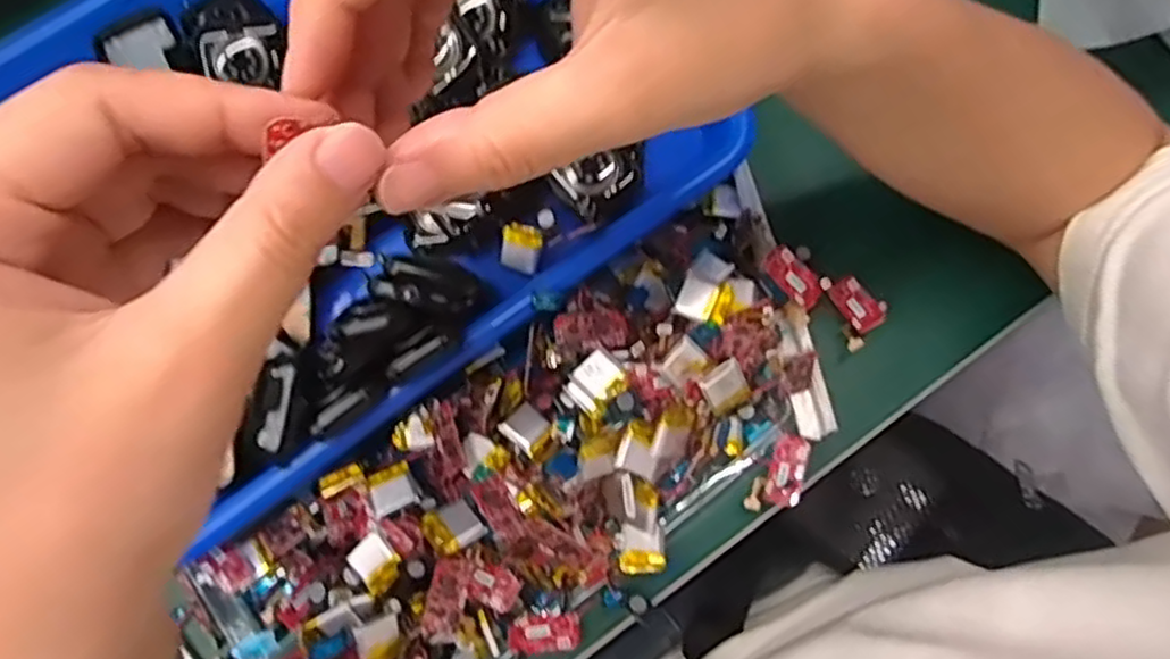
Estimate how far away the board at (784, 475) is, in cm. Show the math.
Edge pixels: (794, 434), (779, 507)
Actual span ≈ 3.2 cm
Span in the image = √((794 - 779)² + (507 - 434)²) = 75 px
Focal length ≈ 780 px
Distance from the camera = focal length × actual span / span in the image = 780 × 3.2 / 75 = 33.3 cm
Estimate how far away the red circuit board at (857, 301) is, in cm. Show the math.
Edge pixels: (837, 279), (879, 326)
Actual span ≈ 2.9 cm
Span in the image = √((879 - 837)² + (326 - 279)²) = 63 px
Distance from the camera = focal length × actual span / span in the image = 780 × 2.9 / 63 = 35.9 cm
